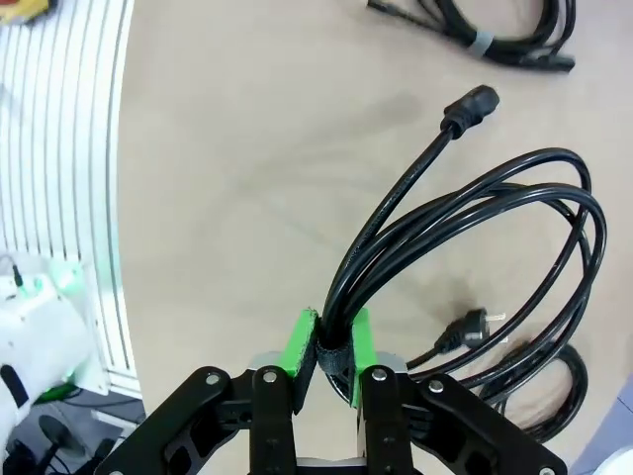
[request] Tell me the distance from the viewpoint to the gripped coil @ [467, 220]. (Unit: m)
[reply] 0.12 m
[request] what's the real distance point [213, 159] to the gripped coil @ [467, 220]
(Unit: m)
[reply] 0.19 m
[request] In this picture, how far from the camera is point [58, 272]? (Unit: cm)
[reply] 42 cm
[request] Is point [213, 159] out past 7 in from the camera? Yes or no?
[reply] Yes
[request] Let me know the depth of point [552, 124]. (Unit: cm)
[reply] 23 cm
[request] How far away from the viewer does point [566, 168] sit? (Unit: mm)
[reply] 237 mm
